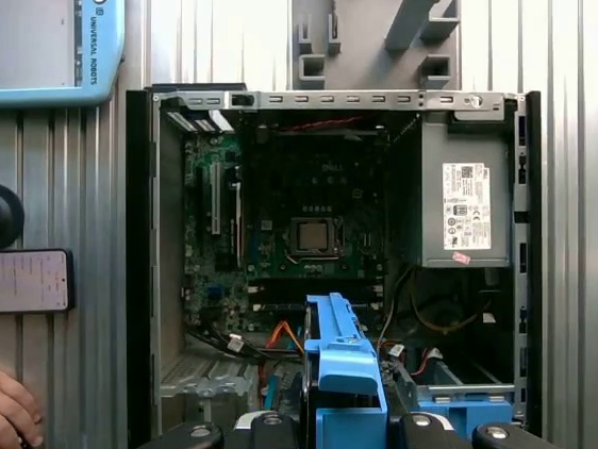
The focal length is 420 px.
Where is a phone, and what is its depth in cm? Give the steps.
Pixel: (13, 281)
Endpoints: (21, 250), (23, 312)
Size in the image = sqrt((23 - 21)^2 + (312 - 250)^2) = 62 px
Real size: about 7.6 cm
Distance = focal length * real size / size in the image = 420 * 7.6 / 62 = 51.5 cm
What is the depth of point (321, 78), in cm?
48.9
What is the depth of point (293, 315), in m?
0.498
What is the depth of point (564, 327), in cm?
53.5
